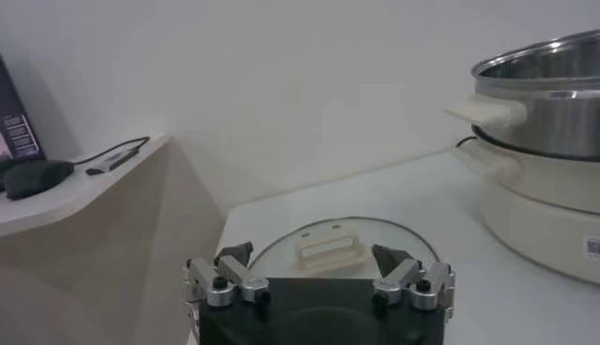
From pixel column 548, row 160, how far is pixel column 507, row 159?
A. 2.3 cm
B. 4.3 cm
B
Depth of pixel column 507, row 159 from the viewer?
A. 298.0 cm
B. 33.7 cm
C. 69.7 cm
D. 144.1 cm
B
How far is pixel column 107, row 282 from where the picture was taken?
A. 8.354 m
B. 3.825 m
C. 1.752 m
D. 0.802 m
D
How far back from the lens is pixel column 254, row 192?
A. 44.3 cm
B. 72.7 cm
B
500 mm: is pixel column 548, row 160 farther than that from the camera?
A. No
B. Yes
A
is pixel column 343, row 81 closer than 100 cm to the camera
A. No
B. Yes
B
